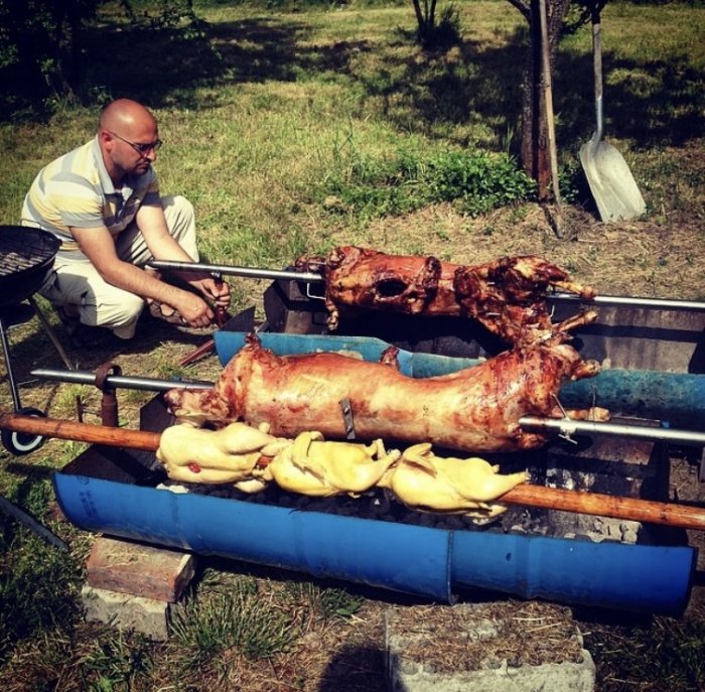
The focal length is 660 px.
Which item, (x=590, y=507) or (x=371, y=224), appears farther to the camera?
(x=371, y=224)

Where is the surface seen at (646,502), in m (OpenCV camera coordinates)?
(1.19, 0.63, 2.68)

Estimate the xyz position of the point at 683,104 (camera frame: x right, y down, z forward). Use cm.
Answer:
(464, -339, 927)

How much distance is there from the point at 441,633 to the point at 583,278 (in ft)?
13.2

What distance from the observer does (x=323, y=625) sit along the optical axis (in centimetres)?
339

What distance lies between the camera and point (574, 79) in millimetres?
10672

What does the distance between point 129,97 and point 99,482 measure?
10.9 meters

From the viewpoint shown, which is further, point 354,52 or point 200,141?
point 354,52

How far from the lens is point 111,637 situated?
3381 millimetres

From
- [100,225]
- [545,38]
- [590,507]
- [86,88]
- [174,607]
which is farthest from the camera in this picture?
[86,88]

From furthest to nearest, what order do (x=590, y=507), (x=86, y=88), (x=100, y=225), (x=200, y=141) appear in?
(x=86, y=88) > (x=200, y=141) > (x=100, y=225) > (x=590, y=507)

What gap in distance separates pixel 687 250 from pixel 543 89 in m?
2.15

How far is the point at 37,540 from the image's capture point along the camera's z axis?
3883 mm

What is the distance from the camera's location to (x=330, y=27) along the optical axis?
55.0 feet

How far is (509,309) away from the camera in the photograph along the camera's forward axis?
153 inches

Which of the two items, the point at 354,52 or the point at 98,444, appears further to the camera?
the point at 354,52

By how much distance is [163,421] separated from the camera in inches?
157

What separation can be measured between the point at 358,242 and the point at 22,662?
4.89 metres

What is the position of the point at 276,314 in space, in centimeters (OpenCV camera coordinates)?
(-56, -23, 486)

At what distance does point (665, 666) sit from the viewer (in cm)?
299

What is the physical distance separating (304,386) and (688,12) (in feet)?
50.2

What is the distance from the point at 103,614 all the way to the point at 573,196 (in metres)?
6.00

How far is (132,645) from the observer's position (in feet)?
11.0
